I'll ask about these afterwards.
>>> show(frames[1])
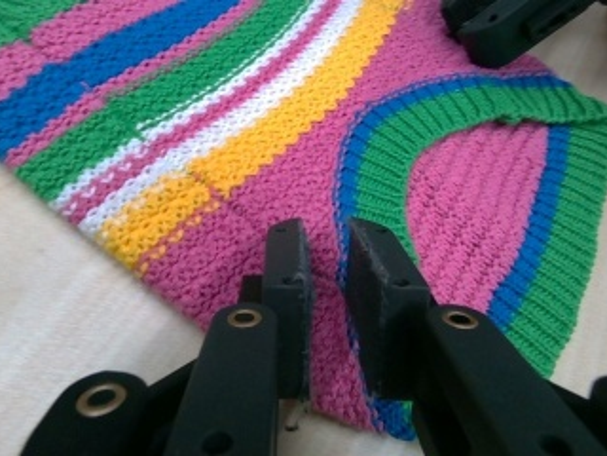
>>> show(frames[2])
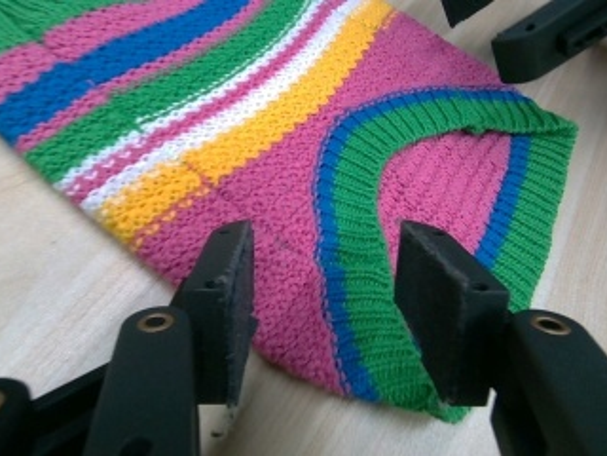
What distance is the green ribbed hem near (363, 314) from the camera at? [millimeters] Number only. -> 110
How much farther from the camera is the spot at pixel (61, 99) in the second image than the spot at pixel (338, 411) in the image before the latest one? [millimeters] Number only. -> 45
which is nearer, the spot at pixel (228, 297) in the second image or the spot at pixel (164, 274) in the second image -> spot at pixel (228, 297) in the second image
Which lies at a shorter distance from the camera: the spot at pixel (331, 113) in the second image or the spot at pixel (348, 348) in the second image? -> spot at pixel (348, 348) in the second image
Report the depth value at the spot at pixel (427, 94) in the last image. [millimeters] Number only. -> 174
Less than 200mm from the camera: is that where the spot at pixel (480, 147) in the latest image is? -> yes
